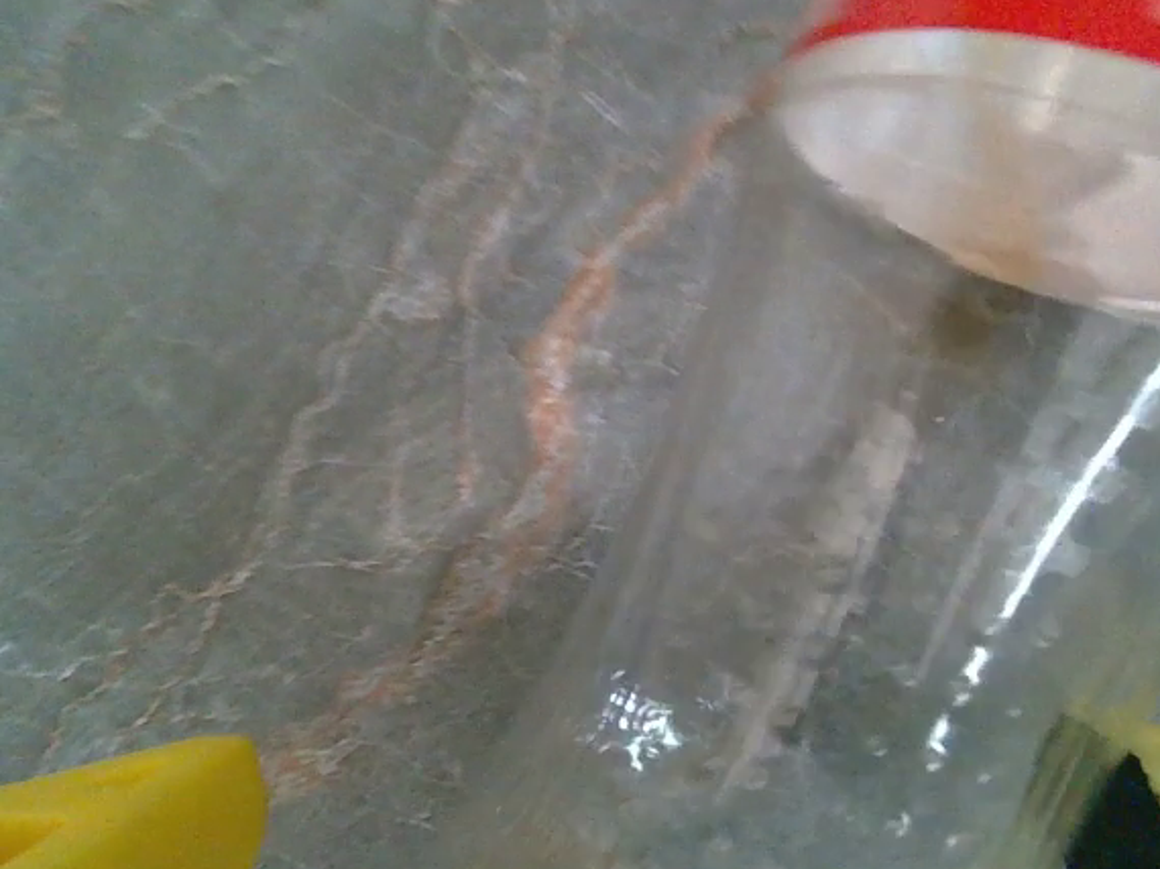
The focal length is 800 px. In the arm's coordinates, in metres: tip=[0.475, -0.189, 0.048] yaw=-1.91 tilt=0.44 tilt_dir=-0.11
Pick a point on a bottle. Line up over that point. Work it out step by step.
Bottle: at (979, 454)
Going straight down, the gripper lands at: (673, 680)
Gap right in the picture ≈ 0.044 m
Gap up in the picture ≈ 0.034 m
Picture right, in the arm's axes = (cos(yaw), sin(yaw)) = (cos(-1.91), sin(-1.91)) = (-0.333, -0.943)
Picture up, in the arm's axes = (-sin(yaw), cos(yaw)) = (0.943, -0.333)
Move = gap right · picture right + gap up · picture up = 0.044 · (-0.333, -0.943) + 0.034 · (0.943, -0.333) = (0.017, -0.053) m
New position = tip + move = (0.475, -0.189) + (0.017, -0.053) = (0.492, -0.242) m
Distance to move = √(0.017² + (-0.053)²) = 0.056 m
Lined up to begin with (within 0.02 m)? 0.056 ≥ 0.02, so no
